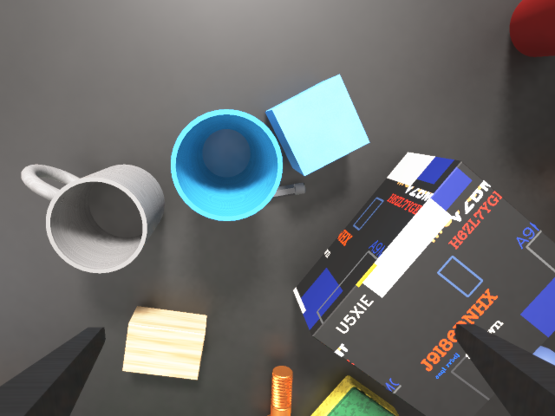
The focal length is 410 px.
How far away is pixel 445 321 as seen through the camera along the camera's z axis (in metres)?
0.323

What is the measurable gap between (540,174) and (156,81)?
363 millimetres

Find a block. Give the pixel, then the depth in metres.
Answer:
(165, 342), 0.352 metres

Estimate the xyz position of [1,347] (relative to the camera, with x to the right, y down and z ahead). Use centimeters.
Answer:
(-26.2, 13.2, 37.2)

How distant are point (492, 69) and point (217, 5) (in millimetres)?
248

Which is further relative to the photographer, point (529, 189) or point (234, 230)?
point (529, 189)

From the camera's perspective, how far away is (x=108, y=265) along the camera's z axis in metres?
0.289

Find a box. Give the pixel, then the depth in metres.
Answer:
(435,281), 0.314 metres

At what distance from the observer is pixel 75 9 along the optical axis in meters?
0.323

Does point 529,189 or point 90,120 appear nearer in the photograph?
point 90,120

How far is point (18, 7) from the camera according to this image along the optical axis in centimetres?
31.7

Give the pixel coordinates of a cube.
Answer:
(317, 126)

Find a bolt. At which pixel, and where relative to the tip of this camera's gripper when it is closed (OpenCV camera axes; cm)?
(281,391), offset (0.2, 13.6, 26.2)

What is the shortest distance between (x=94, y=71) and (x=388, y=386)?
351mm

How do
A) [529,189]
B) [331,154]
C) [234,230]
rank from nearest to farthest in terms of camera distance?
[331,154], [234,230], [529,189]

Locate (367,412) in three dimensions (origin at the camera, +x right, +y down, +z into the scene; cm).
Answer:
(8.7, 20.0, 40.5)

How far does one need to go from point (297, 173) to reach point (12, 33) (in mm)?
265

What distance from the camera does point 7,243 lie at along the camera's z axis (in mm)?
353

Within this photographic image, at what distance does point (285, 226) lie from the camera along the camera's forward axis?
0.383 meters

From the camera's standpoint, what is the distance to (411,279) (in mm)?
312

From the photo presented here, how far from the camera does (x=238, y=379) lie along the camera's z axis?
409 millimetres

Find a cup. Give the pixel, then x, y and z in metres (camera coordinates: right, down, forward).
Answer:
(226, 165), at (-0.045, -0.038, 0.360)

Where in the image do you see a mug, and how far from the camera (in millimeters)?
[99, 214], 354 millimeters
